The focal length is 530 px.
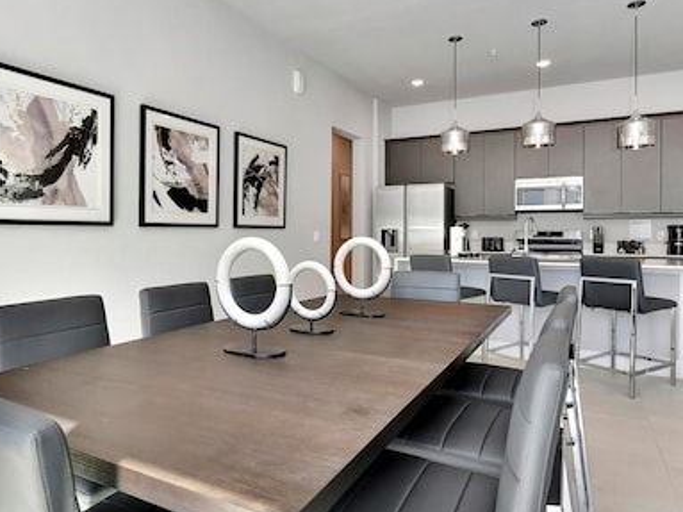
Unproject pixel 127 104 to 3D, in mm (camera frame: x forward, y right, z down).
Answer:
(3052, -1298, -916)

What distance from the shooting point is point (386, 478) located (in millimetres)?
1302

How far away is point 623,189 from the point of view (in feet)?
20.2

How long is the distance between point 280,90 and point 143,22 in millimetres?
1656

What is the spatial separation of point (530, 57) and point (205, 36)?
3.29 meters

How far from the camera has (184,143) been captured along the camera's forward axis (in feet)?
11.5

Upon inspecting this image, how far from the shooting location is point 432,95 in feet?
22.2

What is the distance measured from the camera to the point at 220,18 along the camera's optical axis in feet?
12.5

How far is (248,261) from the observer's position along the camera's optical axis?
172 inches

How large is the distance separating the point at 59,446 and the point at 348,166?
5.99 metres

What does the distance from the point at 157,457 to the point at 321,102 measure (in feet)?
16.1

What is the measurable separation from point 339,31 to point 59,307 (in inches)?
140

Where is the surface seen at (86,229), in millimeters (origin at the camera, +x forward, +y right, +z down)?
(2822, -1432, -150)

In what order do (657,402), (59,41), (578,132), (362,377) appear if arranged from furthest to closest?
1. (578,132)
2. (657,402)
3. (59,41)
4. (362,377)

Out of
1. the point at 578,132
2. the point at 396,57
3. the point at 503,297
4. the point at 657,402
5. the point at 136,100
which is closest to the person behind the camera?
the point at 136,100

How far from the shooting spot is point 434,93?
667 cm

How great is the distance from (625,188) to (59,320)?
6040mm

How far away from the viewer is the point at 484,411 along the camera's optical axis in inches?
71.7

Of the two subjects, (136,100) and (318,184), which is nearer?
(136,100)

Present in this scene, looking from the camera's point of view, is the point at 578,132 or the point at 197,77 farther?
the point at 578,132

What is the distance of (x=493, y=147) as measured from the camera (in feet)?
21.7

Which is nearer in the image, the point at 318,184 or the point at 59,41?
the point at 59,41

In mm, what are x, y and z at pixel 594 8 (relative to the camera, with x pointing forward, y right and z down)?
(4230, 1906, -1898)
